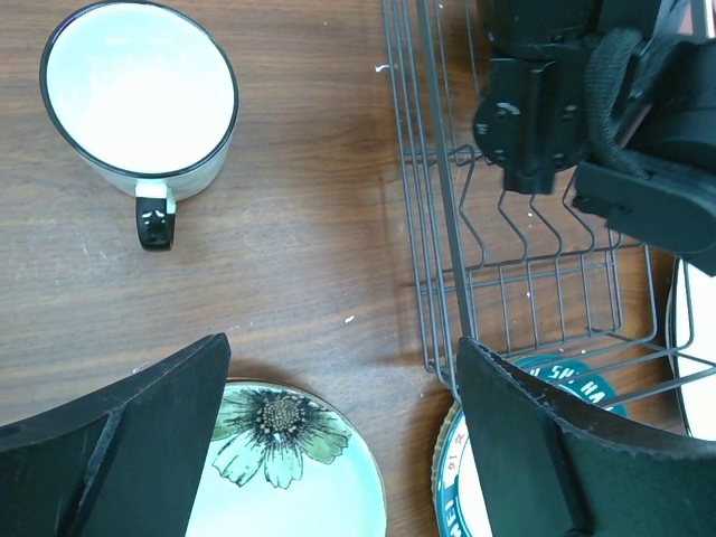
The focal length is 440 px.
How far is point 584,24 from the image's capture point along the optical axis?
153 millimetres

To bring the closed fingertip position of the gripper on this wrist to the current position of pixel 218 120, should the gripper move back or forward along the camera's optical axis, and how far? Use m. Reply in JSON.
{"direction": "forward", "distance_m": 0.078}

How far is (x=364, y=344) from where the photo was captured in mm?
340

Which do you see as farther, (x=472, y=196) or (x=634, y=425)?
(x=472, y=196)

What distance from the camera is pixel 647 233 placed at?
16.9 centimetres

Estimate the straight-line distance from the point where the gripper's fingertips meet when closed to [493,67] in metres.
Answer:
0.128

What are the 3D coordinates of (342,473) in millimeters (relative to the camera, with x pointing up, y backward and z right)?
(-139, -300, -15)

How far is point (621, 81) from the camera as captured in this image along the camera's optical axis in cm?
15.5

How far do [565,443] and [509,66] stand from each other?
0.153m

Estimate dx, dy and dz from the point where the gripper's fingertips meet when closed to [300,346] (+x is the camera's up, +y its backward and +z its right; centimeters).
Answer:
(-3.0, -17.4, -4.0)

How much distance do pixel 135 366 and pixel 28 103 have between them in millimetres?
177

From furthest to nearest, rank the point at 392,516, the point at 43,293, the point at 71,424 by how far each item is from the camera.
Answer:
the point at 392,516
the point at 43,293
the point at 71,424

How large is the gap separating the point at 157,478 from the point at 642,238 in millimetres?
185

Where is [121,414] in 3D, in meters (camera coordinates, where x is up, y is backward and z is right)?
(-0.027, -0.081, -0.046)

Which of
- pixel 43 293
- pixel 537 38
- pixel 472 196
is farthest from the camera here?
pixel 472 196

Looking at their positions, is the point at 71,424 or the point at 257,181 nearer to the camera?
the point at 71,424

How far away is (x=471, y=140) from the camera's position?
384 millimetres

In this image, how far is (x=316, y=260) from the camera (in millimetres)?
329

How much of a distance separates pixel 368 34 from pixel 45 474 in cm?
37.0

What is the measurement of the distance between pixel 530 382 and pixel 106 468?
8.8cm

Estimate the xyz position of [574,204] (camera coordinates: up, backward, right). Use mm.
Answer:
(29, -187, 90)

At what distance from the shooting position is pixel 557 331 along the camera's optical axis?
409 mm

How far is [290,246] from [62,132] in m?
0.156

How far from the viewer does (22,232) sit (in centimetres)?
26.4

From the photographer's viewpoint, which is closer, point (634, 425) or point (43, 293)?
point (634, 425)

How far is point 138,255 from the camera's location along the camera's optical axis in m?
0.286

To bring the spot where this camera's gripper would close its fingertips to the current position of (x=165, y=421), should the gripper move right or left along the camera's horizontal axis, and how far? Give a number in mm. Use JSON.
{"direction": "left", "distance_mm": 37}
